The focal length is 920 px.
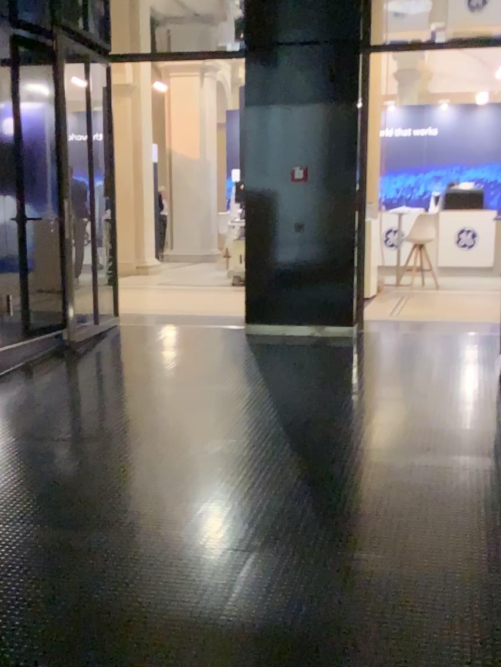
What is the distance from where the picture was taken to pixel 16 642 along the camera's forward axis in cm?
307

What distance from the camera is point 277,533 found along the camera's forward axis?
13.1ft

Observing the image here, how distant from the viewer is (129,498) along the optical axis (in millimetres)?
4420

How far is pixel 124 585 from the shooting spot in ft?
11.6

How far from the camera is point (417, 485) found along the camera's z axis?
4563mm

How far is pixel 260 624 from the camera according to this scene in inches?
126

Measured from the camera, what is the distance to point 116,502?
4.38 m

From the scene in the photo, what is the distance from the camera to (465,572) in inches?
142
